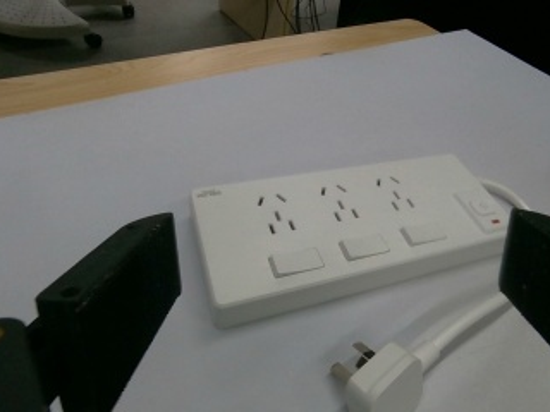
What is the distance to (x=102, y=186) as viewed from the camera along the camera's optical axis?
0.266m

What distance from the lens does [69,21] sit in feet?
5.172

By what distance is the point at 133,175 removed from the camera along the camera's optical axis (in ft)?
0.906

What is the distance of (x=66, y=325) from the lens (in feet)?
0.206

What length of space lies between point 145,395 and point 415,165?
23.1 cm

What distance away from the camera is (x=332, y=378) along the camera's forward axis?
0.627 ft

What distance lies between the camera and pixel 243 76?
391mm

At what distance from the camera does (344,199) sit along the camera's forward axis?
247 mm

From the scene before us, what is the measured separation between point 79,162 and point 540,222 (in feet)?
0.940

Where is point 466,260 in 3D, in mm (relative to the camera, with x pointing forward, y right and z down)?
(245, 131, 37)

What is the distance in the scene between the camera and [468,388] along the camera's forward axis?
0.632 feet

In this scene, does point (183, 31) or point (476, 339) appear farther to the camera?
point (183, 31)

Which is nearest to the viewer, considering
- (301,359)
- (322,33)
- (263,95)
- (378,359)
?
(378,359)

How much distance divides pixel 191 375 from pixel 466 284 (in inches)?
7.07

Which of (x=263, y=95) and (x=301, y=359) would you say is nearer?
(x=301, y=359)

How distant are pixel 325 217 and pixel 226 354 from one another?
0.099 m

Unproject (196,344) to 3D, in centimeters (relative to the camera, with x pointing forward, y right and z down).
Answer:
(19.7, -4.0, 7.2)

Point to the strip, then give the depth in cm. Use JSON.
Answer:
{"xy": [349, 232], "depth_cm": 22.8}
